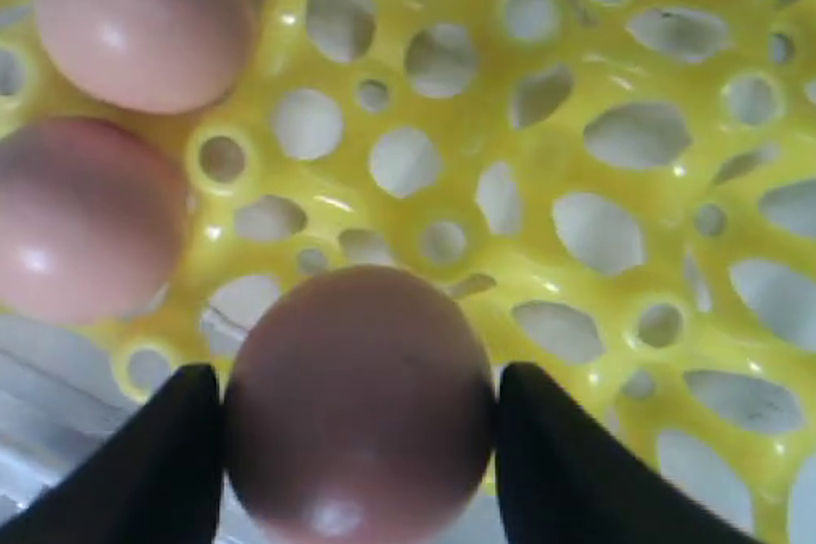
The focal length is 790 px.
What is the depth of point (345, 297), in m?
0.116
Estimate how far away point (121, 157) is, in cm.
15.5
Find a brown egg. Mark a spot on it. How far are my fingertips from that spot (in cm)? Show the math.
Where the fingertips would meet: at (359, 426), depth ≈ 12.0 cm
Brown egg: at (360, 399), depth ≈ 10.5 cm
Ahead = object depth - fingertip depth = 10.5 - 12.0 = -1.5 cm
Right of the fingertips ≈ 0.0 cm
Down from the fingertips ≈ -0.7 cm
Straight-line distance = √(ahead² + right² + down²) = √((-1.5)² + 0.0² + (-0.7)²) = 1.7 cm
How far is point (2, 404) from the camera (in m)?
0.219
